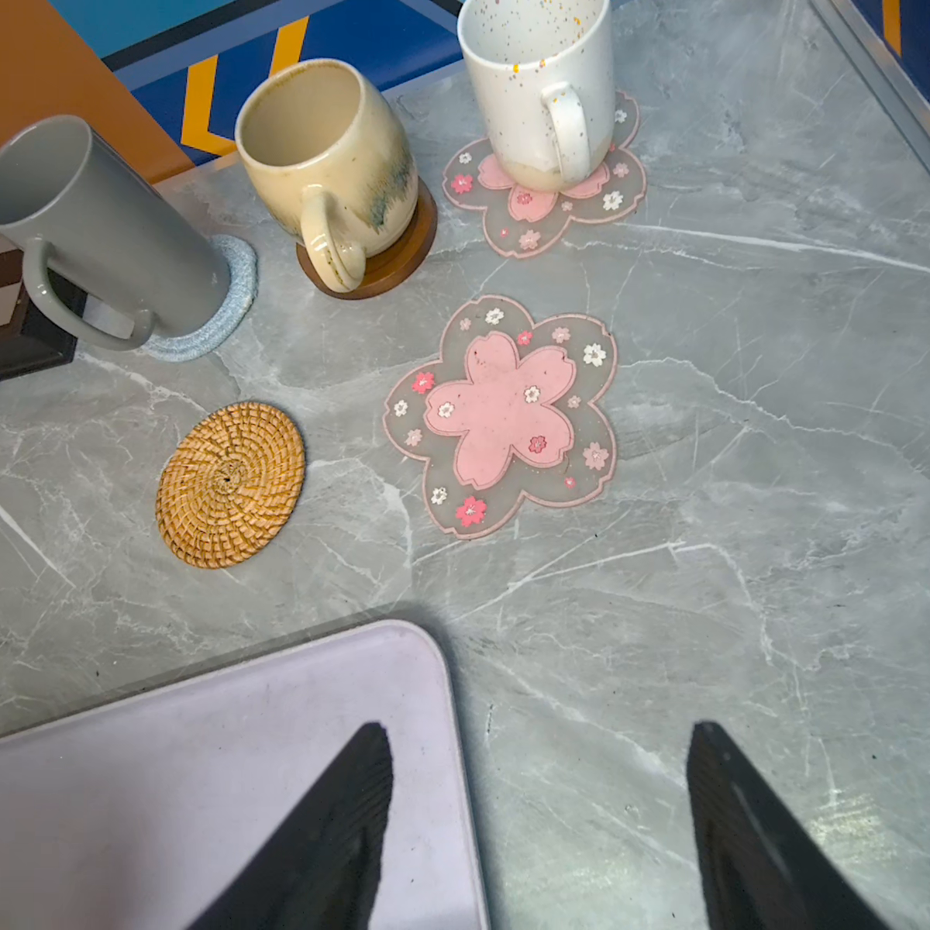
- If a spotlight crossed the photo starting at the left edge, would it light the rattan coaster at (237, 466) before or after lighting the centre?
- Before.
- Would sliding the grey cup at (92, 227) leftward in the image start closing the horizontal gap to the speckled white cup at (532, 94)?
- No.
- To spot the rattan coaster at (237, 466) near the beginning of an edge-to-edge sweep of the photo, should the sweep begin at the left or right edge?
- Left.
